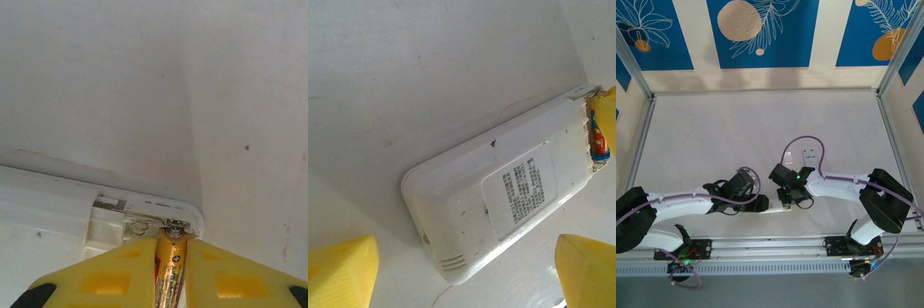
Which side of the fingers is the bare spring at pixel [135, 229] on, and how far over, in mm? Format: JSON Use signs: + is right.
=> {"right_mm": -11}
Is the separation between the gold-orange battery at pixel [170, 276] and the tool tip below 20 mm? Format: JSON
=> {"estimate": true}
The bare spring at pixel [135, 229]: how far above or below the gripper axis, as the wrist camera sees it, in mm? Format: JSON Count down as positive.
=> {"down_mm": -10}
